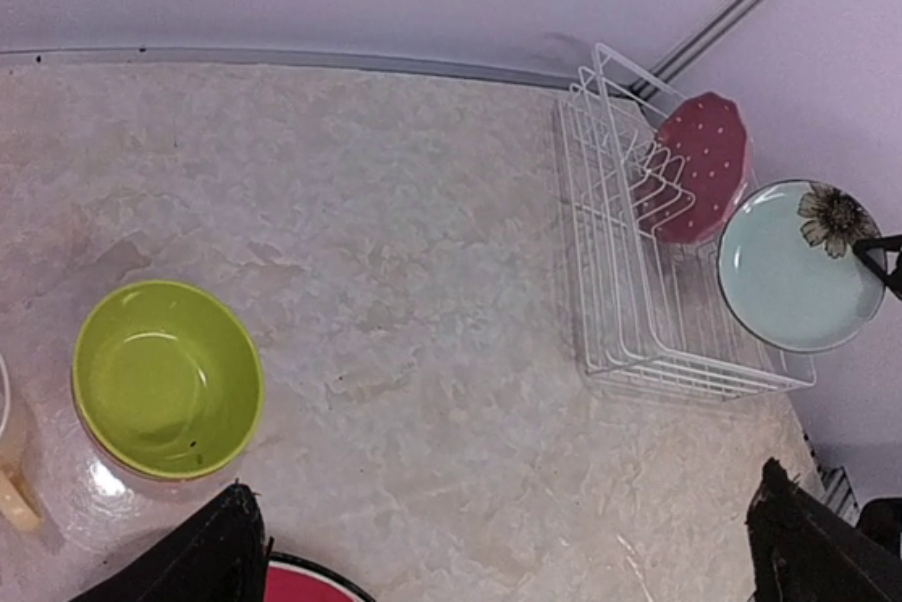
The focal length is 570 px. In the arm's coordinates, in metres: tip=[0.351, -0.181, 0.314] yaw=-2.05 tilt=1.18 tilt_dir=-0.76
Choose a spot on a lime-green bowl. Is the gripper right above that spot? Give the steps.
Lime-green bowl: pixel (167, 371)
Spot straight below the gripper: (236, 556)
Offset right in the picture ≈ -0.066 m
Offset up in the picture ≈ 0.101 m
Picture right, in the arm's axes = (cos(yaw), sin(yaw)) = (cos(-2.05), sin(-2.05)) = (-0.461, -0.887)
Picture up, in the arm's axes = (-sin(yaw), cos(yaw)) = (0.887, -0.461)
Move = offset right × picture right + offset up × picture up = -0.066 × (-0.461, -0.887) + 0.101 × (0.887, -0.461) = (0.120, 0.012) m
Target = tip + move = (0.351, -0.181) + (0.120, 0.012) = (0.471, -0.169) m
Length of the move = √(0.120² + 0.012²) = 0.121 m
Lined up (within 0.02 m)? 0.121 ≥ 0.02, so no
